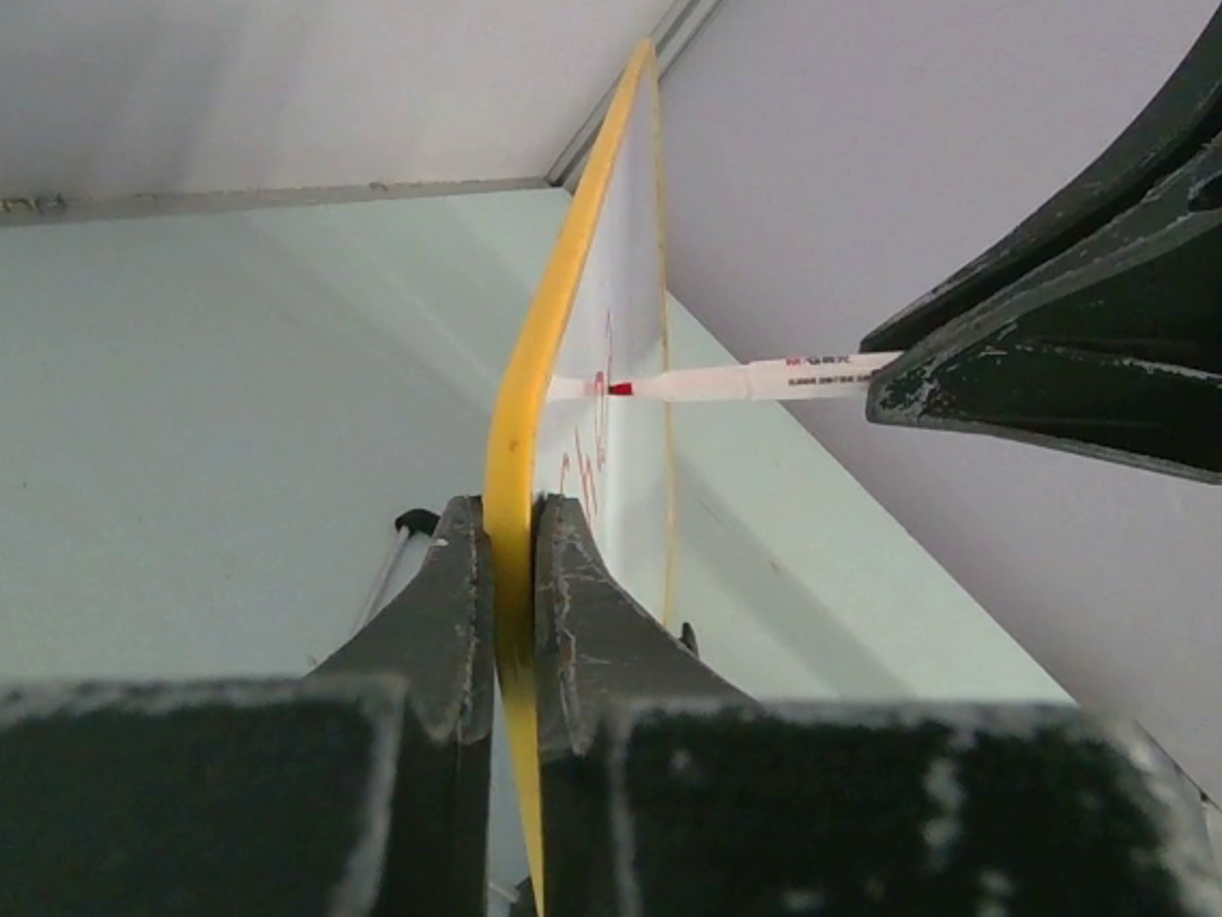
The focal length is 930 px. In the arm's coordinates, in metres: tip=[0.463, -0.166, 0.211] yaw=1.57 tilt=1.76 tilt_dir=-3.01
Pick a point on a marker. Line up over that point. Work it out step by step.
Marker: at (827, 374)
Going straight down, the gripper lands at: (525, 520)
Error right in the picture: about 0.076 m
Error up in the picture: about 0.078 m
Picture right, in the arm's axes = (cos(yaw), sin(yaw)) = (cos(1.57), sin(1.57)) = (0.001, 1.000)
Picture up, in the arm's axes = (-sin(yaw), cos(yaw)) = (-1.000, 0.001)
Move = error right * picture right + error up * picture up = 0.076 * (0.001, 1.000) + 0.078 * (-1.000, 0.001) = (-0.078, 0.076) m
New position = tip + move = (0.463, -0.166) + (-0.078, 0.076) = (0.385, -0.090) m
Distance to move = sqrt((-0.078)^2 + 0.076^2) = 0.109 m
Already lined up (within 0.02 m)? 0.109 >= 0.02, so no
